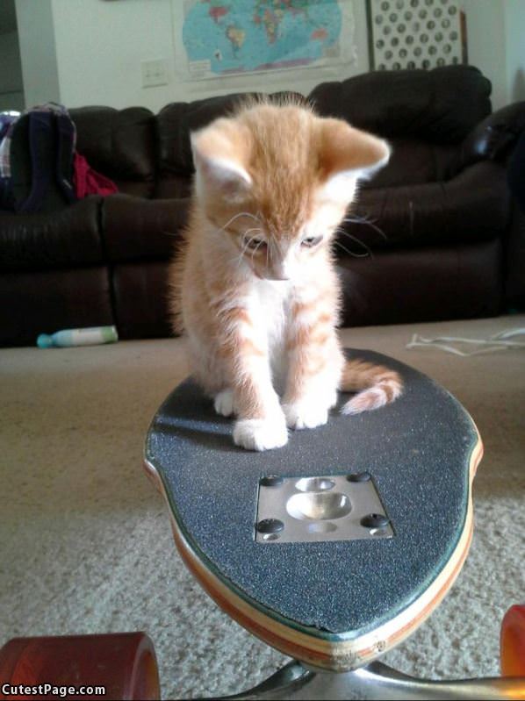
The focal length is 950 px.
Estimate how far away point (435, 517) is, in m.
0.597
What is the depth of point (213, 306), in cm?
74.1
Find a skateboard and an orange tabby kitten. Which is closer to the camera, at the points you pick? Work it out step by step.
Skateboard: pixel (323, 518), depth ≈ 61.7 cm
Orange tabby kitten: pixel (273, 270), depth ≈ 69.7 cm
Compare the depths: 61.7 < 69.7
Answer: skateboard
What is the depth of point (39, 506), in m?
0.805
